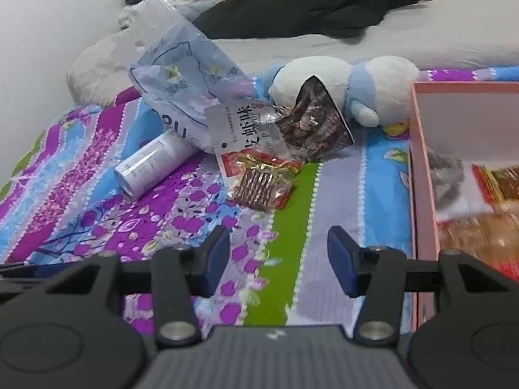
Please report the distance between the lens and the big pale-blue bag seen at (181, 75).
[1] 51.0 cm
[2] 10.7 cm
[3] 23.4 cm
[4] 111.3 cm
[1]
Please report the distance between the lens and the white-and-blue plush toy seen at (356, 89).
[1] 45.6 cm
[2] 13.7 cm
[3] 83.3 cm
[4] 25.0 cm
[1]
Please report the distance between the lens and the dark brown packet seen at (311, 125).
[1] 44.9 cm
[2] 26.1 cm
[1]
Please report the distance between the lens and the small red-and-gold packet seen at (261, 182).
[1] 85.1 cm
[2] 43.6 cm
[2]
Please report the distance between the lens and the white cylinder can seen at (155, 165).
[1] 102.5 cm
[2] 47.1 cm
[2]
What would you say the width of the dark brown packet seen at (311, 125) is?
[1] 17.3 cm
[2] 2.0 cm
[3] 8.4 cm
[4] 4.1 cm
[3]
